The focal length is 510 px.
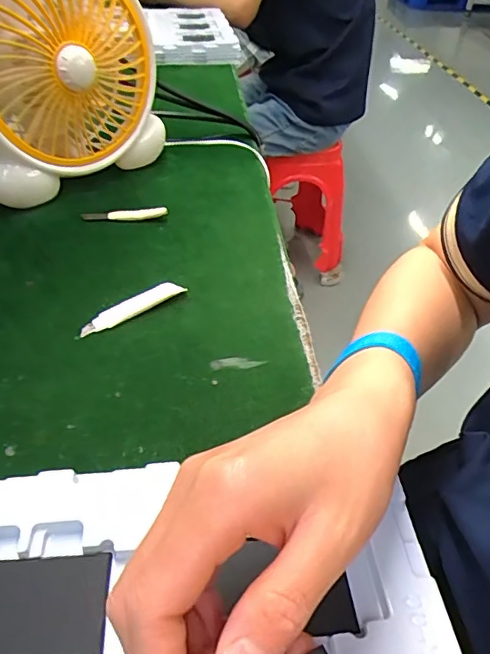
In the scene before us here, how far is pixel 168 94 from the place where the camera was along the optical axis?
631 millimetres

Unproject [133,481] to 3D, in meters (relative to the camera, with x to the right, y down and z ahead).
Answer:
(-0.066, 0.091, 0.300)

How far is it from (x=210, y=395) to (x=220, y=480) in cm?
19.2

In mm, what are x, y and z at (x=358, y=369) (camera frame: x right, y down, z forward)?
(56, 21, 248)

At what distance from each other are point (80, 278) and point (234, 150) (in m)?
0.289

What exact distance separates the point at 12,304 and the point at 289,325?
9.03 inches

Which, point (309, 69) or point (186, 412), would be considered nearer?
point (186, 412)

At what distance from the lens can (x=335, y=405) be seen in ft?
0.691

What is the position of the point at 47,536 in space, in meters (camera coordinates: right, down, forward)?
(-0.108, 0.114, 0.277)

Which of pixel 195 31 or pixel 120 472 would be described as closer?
pixel 120 472

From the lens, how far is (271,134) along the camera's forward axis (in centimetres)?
127.2

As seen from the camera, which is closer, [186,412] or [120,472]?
[120,472]

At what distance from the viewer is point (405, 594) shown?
25.4 centimetres

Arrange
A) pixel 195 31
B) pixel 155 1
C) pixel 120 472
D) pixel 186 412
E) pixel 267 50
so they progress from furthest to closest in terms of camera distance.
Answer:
pixel 267 50 → pixel 155 1 → pixel 195 31 → pixel 186 412 → pixel 120 472

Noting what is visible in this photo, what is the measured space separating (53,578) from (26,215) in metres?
0.376

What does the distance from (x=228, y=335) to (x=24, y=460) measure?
0.170 meters

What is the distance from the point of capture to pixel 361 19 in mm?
1189

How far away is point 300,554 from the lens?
0.545ft

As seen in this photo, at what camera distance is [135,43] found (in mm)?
524

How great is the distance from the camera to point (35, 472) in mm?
300

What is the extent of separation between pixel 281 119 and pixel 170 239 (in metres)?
0.975

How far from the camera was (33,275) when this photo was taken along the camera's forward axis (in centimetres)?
44.6

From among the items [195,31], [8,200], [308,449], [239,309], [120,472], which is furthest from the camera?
[195,31]
